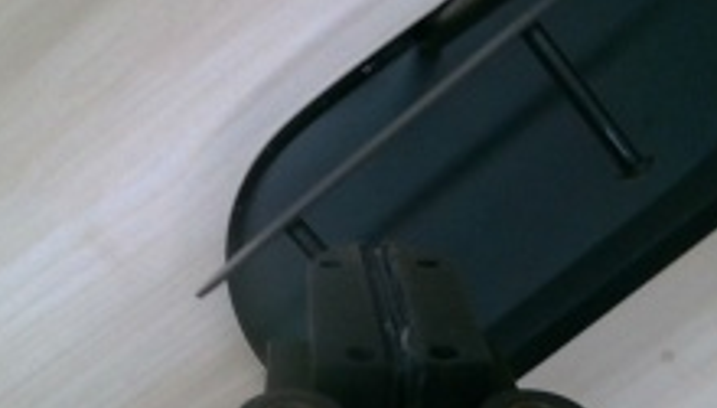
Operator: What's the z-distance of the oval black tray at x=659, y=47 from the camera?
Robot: 35.0 centimeters.
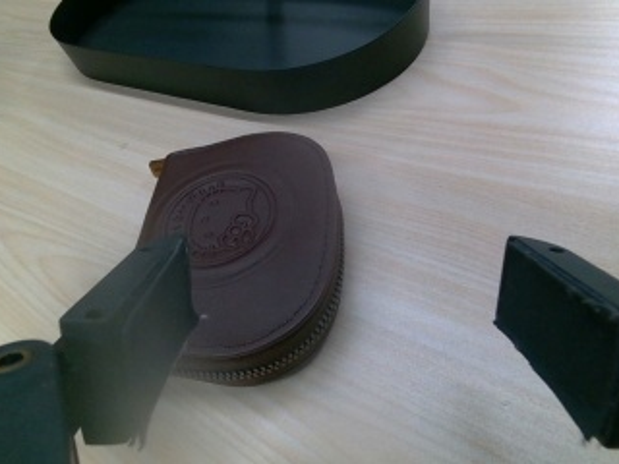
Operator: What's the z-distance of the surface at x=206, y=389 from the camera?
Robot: 15.6 centimeters.
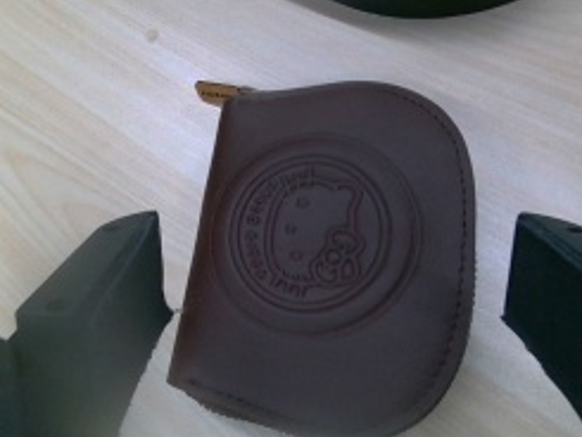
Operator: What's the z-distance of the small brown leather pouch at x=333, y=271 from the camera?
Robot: 14.9 centimeters.
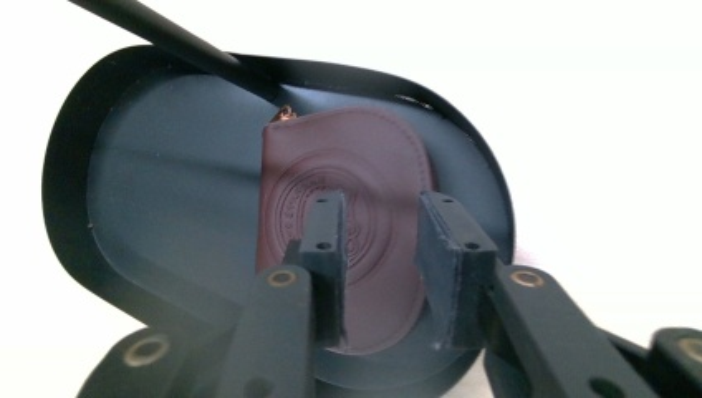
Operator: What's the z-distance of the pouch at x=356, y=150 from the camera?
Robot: 15.5 centimeters.
